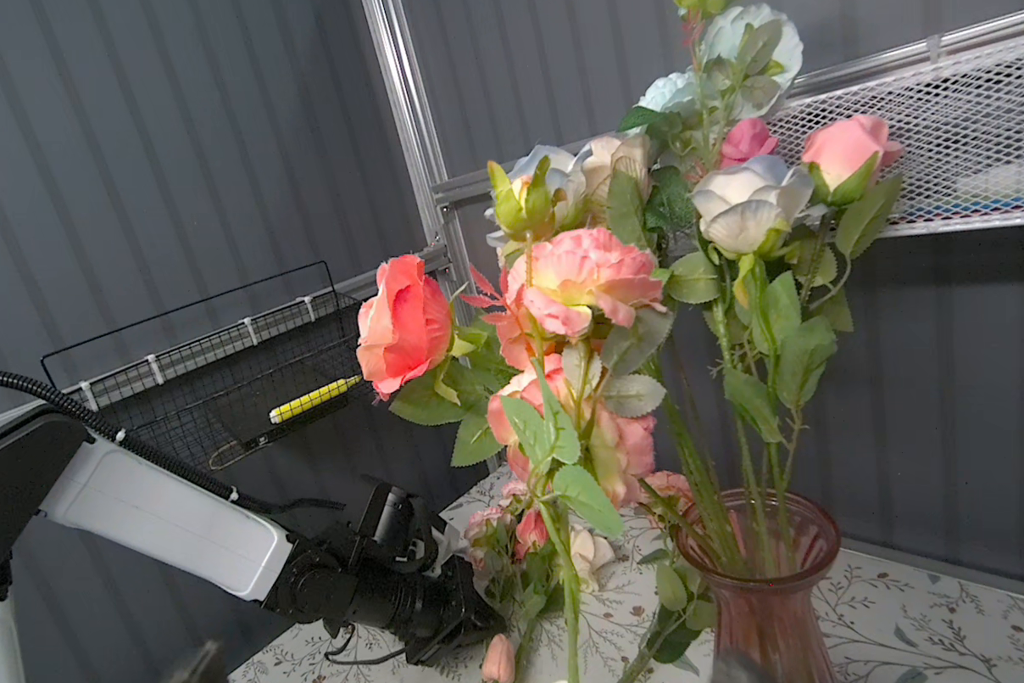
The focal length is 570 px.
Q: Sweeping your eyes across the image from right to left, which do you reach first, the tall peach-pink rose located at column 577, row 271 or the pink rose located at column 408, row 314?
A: the tall peach-pink rose
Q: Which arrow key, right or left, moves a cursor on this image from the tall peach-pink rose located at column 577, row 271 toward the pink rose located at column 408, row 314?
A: left
